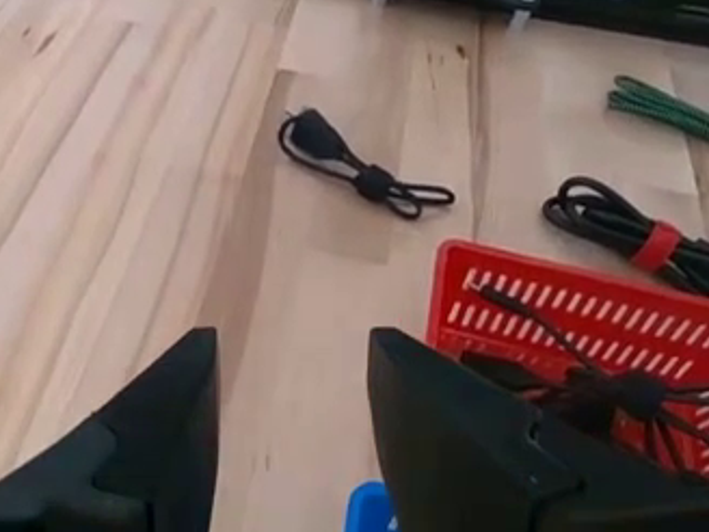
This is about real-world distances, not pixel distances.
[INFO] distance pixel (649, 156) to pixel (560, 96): 7.1 cm.
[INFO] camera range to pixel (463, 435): 7.6 cm.
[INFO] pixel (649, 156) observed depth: 48.9 cm.
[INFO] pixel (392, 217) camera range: 42.1 cm.
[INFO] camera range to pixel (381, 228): 41.4 cm.
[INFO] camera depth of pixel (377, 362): 10.5 cm.
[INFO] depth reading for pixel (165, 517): 6.4 cm.
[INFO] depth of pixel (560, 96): 51.3 cm.
